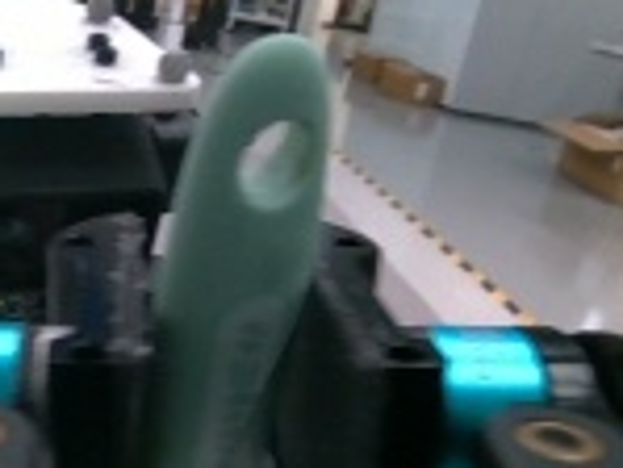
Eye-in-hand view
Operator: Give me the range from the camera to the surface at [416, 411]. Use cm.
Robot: 7.8cm
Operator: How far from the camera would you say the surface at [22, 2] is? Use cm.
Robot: 18.2cm
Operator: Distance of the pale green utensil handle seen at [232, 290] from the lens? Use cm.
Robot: 8.6cm
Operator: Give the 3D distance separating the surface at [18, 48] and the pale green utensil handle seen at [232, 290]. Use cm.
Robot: 9.6cm
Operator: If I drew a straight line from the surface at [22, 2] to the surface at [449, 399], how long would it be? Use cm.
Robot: 13.9cm
